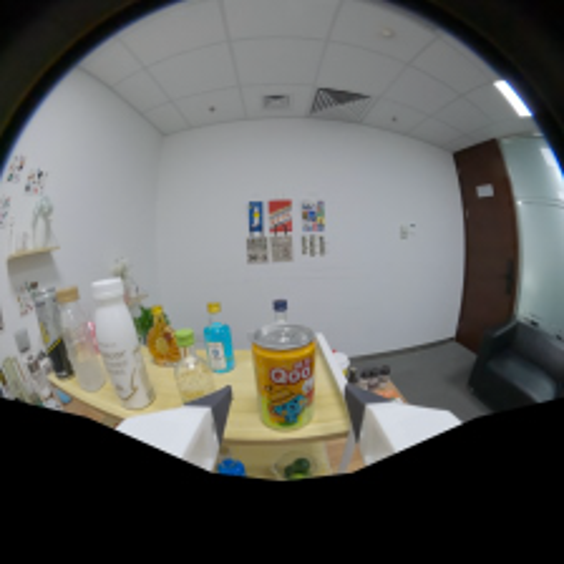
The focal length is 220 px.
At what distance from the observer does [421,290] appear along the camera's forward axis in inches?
82.28

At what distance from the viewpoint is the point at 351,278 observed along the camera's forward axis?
202.8cm

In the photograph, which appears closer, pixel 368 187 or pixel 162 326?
pixel 162 326

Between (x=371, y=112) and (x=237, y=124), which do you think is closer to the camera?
(x=371, y=112)

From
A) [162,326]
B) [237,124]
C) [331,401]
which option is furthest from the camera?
[237,124]

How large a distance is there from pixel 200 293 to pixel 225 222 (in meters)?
0.701

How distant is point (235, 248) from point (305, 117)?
152.8 centimetres

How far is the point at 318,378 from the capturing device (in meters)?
0.264

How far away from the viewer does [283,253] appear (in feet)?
6.444

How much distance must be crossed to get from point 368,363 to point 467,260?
1820 millimetres

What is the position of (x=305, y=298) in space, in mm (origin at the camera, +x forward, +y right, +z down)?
(2037, 221, 138)

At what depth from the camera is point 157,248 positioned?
190.3 centimetres

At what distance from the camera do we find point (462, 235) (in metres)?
2.006

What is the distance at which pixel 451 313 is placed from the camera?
2.164m

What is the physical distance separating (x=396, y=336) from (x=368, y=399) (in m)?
2.448

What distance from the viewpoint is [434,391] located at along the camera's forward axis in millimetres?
1412

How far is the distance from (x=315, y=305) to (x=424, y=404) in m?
1.368

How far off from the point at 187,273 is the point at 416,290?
7.793 feet

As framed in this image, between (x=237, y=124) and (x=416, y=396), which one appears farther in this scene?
(x=237, y=124)

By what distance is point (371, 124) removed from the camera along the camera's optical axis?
68.34 inches

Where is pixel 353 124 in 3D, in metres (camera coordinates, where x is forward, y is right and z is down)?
(1.775, 0.756, -1.682)

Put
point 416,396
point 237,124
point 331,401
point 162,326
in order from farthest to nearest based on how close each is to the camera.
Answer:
point 237,124 → point 416,396 → point 162,326 → point 331,401

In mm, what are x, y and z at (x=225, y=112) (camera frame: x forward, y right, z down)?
(1538, -535, -1617)
